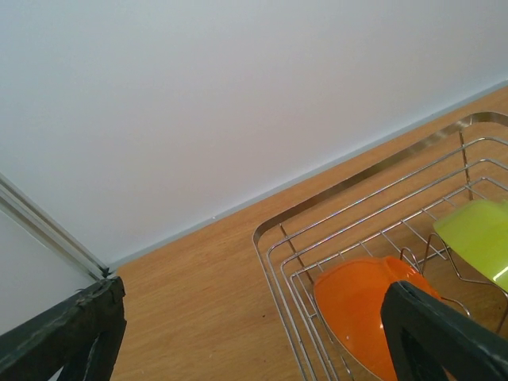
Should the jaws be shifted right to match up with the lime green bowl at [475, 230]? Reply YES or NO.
YES
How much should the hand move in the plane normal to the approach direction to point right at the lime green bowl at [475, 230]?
Go 7.1 in to the right and 2.8 in down.
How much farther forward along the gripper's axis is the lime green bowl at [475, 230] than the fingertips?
I'd say 5.7 in.
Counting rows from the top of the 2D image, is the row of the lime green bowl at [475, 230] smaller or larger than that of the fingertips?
The row number is smaller for the lime green bowl at [475, 230].
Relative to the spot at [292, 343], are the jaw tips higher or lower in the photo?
In the photo, the jaw tips appear higher than the spot at [292, 343].
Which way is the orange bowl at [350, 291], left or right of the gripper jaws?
Going by the photo, right.
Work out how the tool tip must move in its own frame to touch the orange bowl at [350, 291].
The hand-frame displacement from the fingertips to the orange bowl at [350, 291] is 3.1 in to the right, 4.5 in down and 4.8 in forward.
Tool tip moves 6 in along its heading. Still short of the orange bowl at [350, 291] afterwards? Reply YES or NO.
NO
